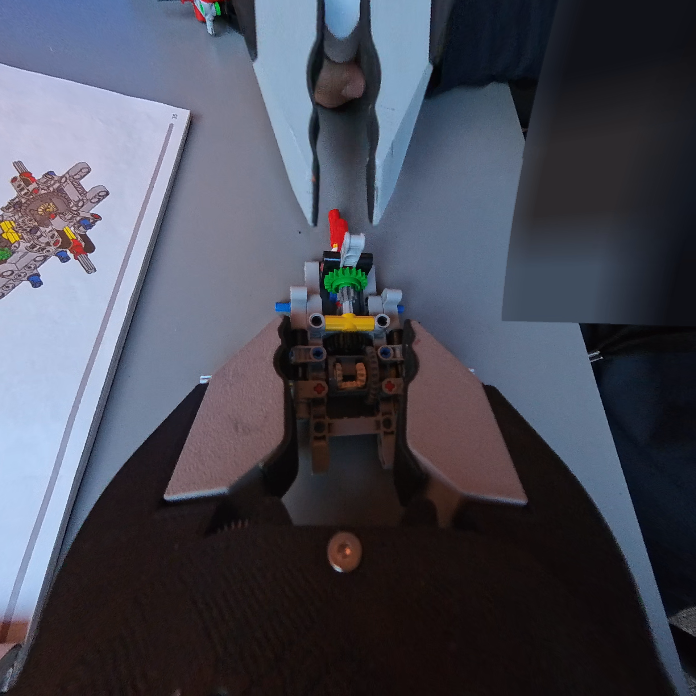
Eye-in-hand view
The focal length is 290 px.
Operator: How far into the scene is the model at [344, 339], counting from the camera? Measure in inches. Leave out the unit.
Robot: 5.6
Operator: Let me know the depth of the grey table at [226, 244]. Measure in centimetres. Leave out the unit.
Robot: 16.4
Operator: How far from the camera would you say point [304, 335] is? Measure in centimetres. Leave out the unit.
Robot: 13.9
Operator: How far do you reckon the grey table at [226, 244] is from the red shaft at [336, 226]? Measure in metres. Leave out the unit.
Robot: 0.065
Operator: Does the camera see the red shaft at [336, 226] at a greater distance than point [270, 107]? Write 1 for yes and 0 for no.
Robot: 1
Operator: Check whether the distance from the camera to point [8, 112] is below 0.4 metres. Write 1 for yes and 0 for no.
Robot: 1
